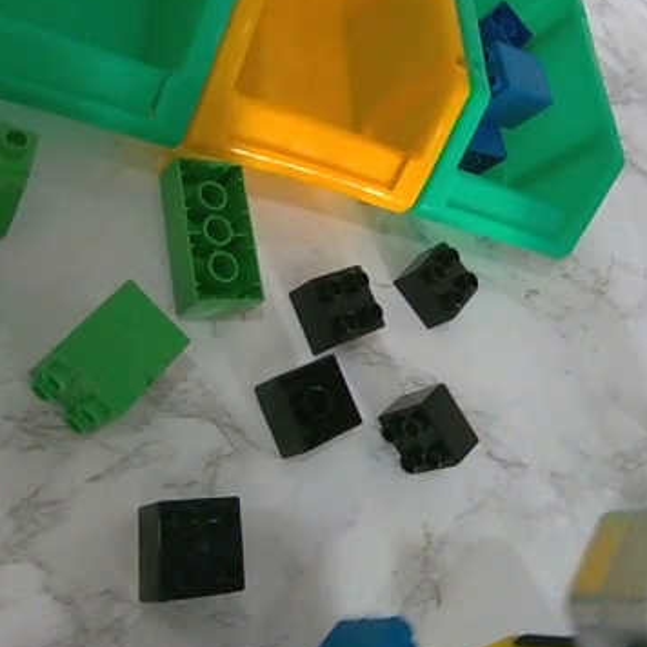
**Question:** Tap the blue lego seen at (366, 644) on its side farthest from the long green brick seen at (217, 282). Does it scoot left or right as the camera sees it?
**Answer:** left

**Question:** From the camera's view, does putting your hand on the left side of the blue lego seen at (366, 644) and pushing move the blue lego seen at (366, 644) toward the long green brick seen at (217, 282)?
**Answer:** no

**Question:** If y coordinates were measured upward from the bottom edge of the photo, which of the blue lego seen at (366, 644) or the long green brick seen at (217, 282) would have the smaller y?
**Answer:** the blue lego

